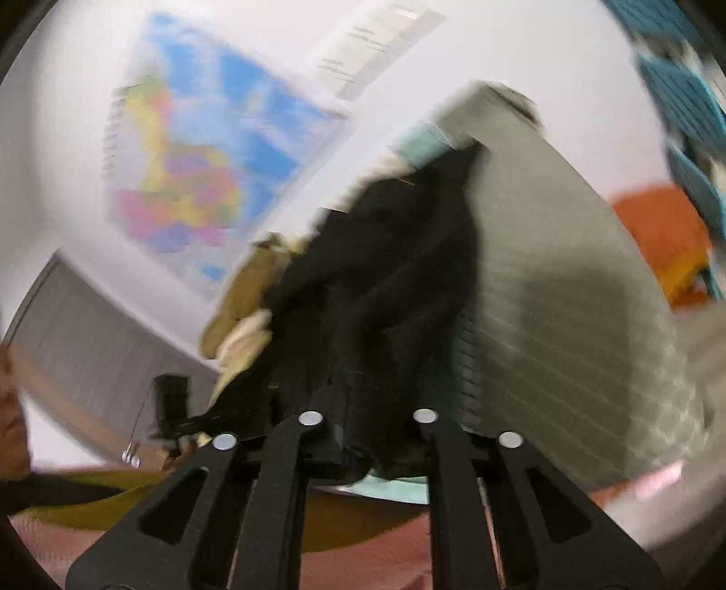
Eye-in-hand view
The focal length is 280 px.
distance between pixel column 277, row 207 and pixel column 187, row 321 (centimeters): 95
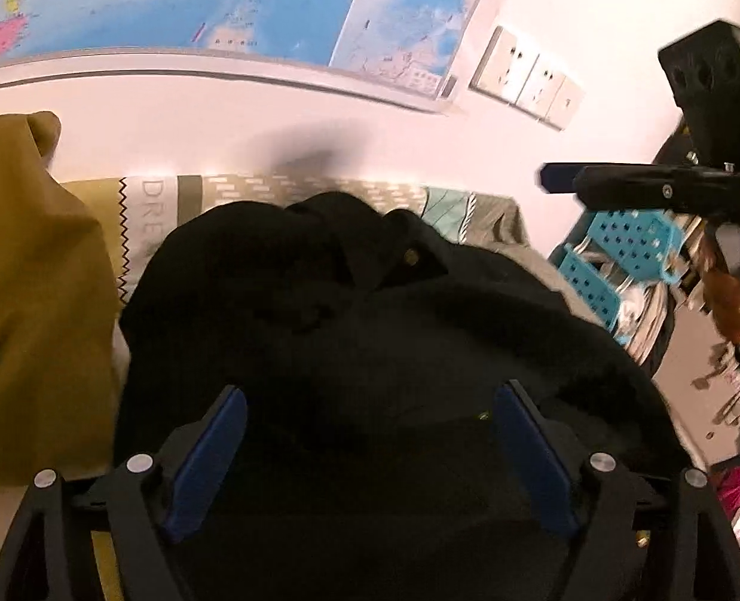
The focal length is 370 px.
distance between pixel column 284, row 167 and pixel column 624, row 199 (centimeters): 27
